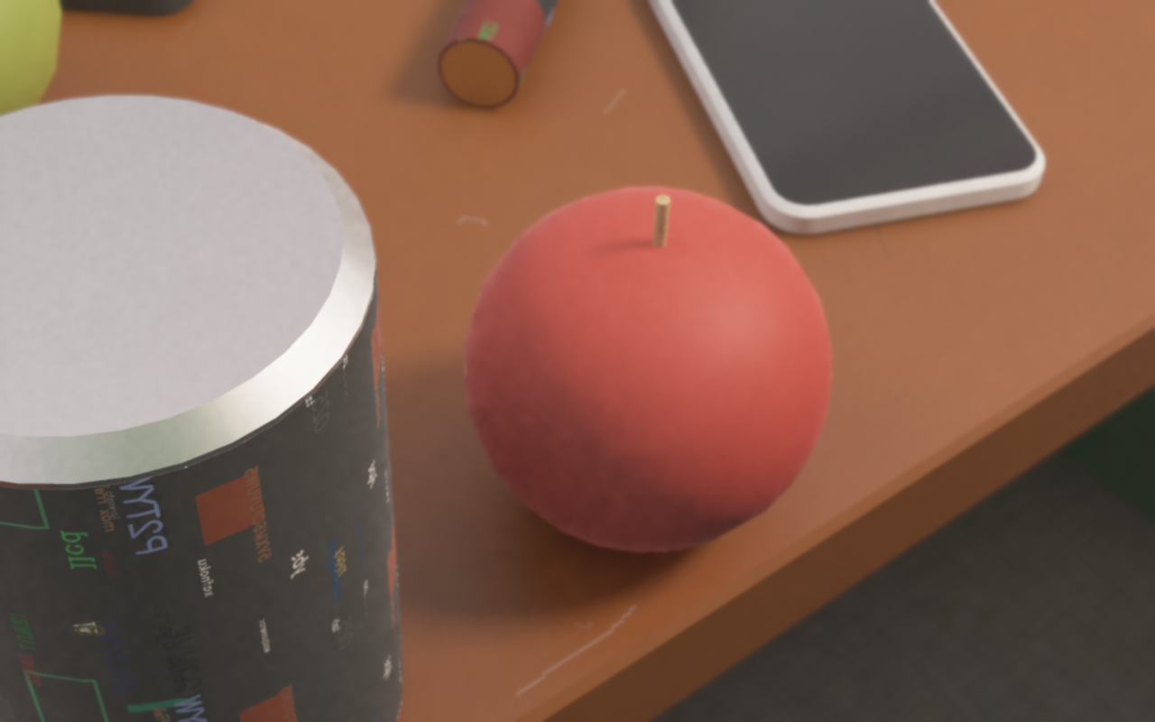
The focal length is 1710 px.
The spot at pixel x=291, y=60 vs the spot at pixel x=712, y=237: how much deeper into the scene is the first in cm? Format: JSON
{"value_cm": 13.4}
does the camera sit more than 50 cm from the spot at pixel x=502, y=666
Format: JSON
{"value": false}
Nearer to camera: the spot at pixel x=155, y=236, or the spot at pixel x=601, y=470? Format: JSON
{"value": "spot at pixel x=155, y=236"}
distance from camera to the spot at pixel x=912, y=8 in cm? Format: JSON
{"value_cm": 44.9}
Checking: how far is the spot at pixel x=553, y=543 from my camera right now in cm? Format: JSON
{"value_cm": 33.4}
